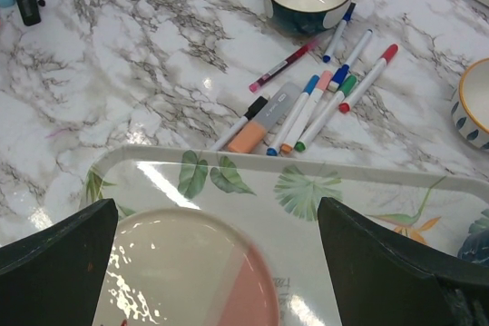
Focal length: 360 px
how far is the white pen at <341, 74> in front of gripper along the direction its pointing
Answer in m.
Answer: Roughly 0.280 metres
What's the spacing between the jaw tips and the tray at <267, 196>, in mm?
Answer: Roughly 236 millimetres
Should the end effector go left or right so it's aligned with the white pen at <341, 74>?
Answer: Right
